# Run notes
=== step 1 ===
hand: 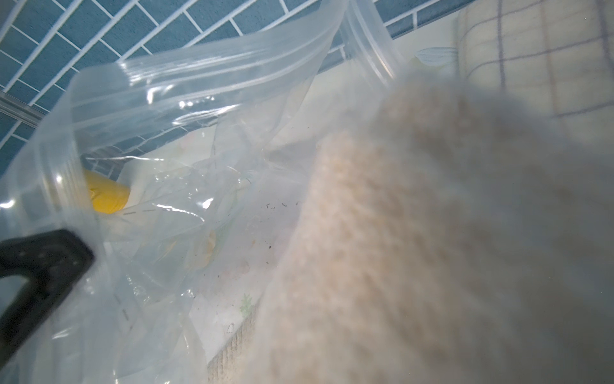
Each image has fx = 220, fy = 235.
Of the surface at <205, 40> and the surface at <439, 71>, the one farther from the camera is the surface at <205, 40>.
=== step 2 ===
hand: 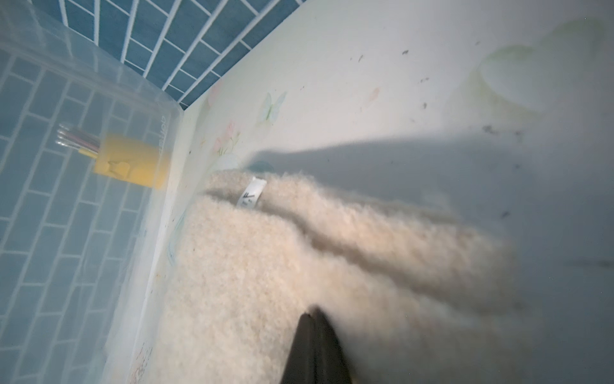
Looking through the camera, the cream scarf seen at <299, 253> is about 0.096 m away.
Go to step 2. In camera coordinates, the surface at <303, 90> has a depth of 0.196 m.
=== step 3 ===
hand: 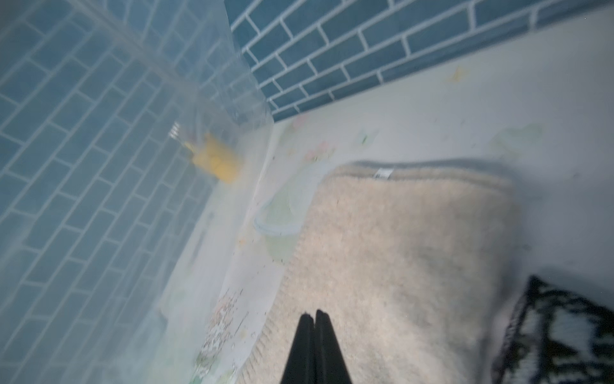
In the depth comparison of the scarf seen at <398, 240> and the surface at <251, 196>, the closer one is the scarf seen at <398, 240>.
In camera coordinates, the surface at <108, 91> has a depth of 0.480 m.
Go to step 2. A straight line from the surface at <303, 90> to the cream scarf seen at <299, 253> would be 0.153 m long.
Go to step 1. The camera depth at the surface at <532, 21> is 0.216 m.
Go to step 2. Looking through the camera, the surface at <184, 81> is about 0.467 m away.
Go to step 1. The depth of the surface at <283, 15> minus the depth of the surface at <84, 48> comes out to -0.057 m.
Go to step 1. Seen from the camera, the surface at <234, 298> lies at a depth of 0.290 m.
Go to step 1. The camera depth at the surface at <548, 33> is 0.201 m.
